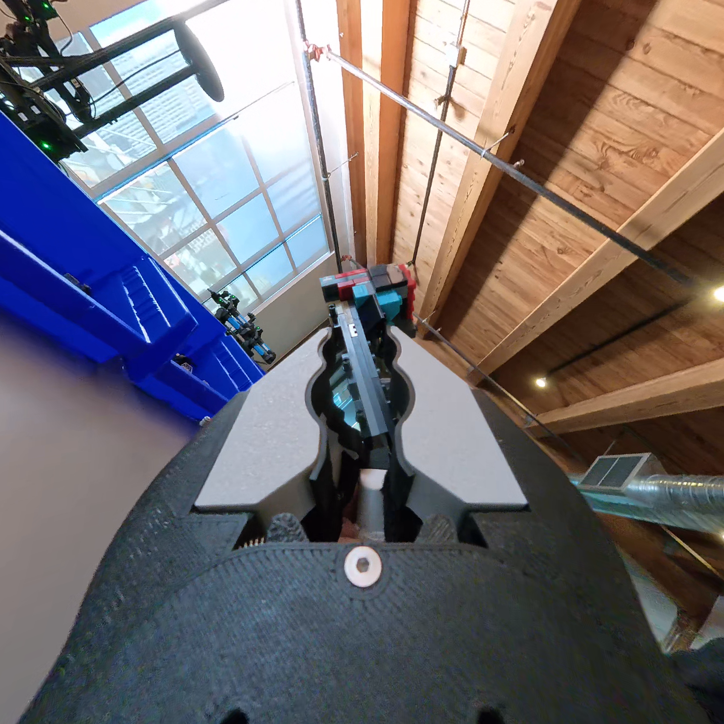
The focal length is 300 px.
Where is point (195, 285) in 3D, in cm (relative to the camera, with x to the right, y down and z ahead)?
(-194.9, -89.6, 356.3)

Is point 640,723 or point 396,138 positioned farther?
point 396,138

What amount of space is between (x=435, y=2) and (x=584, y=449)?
5108 millimetres

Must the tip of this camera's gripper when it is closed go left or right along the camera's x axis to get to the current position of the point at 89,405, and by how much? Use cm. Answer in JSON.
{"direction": "left", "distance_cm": 23.4}

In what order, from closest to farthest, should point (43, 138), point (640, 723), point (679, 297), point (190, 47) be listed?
point (640, 723), point (43, 138), point (190, 47), point (679, 297)

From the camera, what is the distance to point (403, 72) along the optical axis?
2.645m

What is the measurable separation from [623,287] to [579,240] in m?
0.535

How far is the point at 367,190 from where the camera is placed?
3.718m

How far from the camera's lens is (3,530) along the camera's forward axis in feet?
0.454

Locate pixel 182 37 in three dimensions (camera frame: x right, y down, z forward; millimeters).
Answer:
(-1105, -2001, 1871)

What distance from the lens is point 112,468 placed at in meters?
0.226

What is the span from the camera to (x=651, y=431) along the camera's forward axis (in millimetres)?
3344

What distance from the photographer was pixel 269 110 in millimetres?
2781

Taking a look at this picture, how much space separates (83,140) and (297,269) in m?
2.740

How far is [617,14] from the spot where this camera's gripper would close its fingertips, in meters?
2.654

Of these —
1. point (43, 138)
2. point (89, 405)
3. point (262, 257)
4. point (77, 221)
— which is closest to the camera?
point (89, 405)

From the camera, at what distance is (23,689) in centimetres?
10.6

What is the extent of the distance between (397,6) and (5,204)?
10.100 ft

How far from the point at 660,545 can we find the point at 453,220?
16.100 feet

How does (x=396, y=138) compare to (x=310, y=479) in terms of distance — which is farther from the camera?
(x=396, y=138)

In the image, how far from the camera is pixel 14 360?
0.228 m

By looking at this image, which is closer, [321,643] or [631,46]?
[321,643]

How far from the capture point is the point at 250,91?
8.386 ft

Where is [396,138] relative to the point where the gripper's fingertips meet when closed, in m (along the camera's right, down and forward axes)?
(0.355, -2.313, 3.014)

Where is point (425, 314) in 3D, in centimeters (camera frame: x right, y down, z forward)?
(99.6, -75.2, 478.9)

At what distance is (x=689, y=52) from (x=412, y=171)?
222.6 cm

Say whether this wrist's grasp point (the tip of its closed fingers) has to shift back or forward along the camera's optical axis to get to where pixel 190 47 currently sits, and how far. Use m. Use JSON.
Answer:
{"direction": "forward", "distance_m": 1.725}
